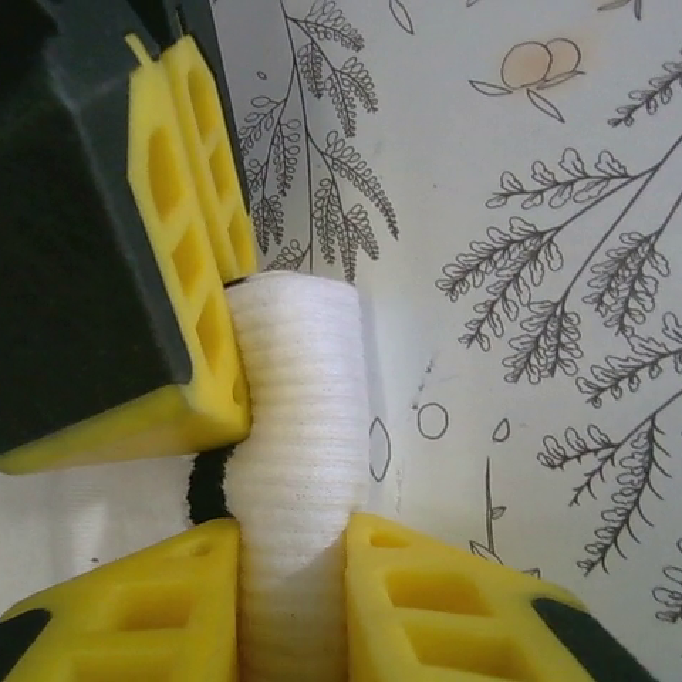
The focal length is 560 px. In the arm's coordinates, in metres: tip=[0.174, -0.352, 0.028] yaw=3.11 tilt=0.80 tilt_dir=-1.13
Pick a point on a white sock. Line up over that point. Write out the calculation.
White sock: at (303, 384)
Going straight down, the gripper lands at: (289, 544)
Offset right in the image ≈ 0.007 m
Offset up in the image ≈ 0.025 m
Image right, in the arm's axes = (cos(yaw), sin(yaw)) = (cos(3.11), sin(3.11)) = (-1.000, 0.032)
Image up, in the arm's axes = (-sin(yaw), cos(yaw)) = (-0.032, -1.000)
Move = offset right · image right + offset up · image up = 0.007 · (-1.000, 0.032) + 0.025 · (-0.032, -1.000) = (-0.008, -0.025) m
New position = tip + move = (0.174, -0.352) + (-0.008, -0.025) = (0.166, -0.377) m
Length of the move = √((-0.008)² + (-0.025)²) = 0.026 m
Lined up before the move (within 0.02 m)? 0.026 ≥ 0.02, so no
